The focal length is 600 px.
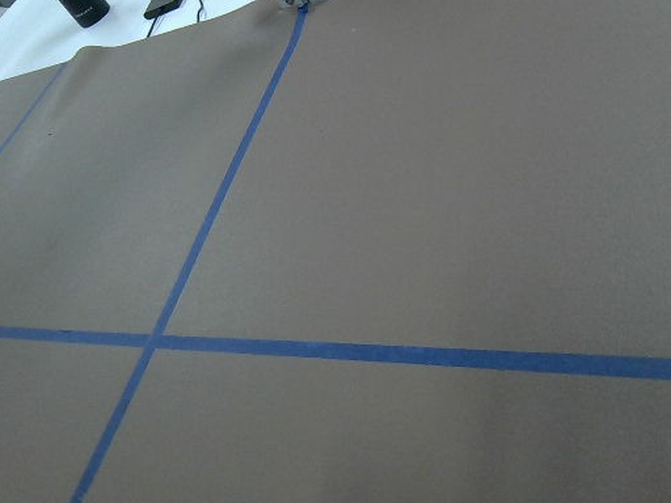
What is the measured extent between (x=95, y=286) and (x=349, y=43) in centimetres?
29.1

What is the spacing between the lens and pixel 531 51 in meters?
0.415

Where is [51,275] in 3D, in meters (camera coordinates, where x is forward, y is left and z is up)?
(0.516, 0.239, -0.021)

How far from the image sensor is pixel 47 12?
1.387 metres

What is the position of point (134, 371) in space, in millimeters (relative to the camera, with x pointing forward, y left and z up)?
(401, 132, -79)

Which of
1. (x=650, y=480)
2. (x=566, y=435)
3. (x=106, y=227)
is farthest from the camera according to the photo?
(x=106, y=227)

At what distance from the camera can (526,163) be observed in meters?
0.358

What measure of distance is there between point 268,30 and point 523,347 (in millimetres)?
442

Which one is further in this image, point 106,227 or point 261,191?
point 106,227

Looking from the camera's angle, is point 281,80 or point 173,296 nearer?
point 173,296

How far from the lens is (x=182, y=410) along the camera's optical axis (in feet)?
1.187

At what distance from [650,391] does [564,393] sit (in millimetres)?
35

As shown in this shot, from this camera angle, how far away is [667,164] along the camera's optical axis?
314mm

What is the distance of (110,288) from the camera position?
1.533 feet

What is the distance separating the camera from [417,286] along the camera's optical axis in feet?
1.114

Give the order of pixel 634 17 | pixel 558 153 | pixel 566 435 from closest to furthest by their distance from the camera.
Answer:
pixel 566 435, pixel 558 153, pixel 634 17

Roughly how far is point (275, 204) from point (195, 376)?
13.6cm

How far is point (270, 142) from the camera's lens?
0.490 metres

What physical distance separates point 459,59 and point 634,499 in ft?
1.054

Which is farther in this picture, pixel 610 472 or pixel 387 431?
pixel 387 431

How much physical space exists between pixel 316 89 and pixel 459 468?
33.9cm

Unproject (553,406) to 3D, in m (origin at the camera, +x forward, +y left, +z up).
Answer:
(0.266, -0.097, -0.069)

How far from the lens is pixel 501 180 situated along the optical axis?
1.175 ft
